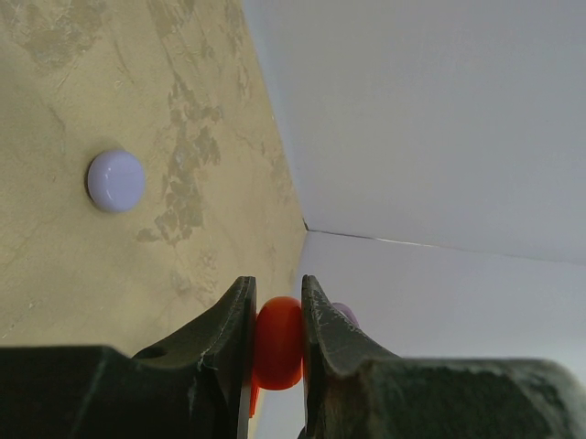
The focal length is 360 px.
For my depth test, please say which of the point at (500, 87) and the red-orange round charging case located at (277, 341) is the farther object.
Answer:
The point at (500, 87)
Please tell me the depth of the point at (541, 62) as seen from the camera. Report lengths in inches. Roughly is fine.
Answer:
~19 in
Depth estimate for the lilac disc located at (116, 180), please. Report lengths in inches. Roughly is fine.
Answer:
~11 in
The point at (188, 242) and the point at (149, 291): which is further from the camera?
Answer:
The point at (188, 242)
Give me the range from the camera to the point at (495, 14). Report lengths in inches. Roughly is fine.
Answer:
~17 in
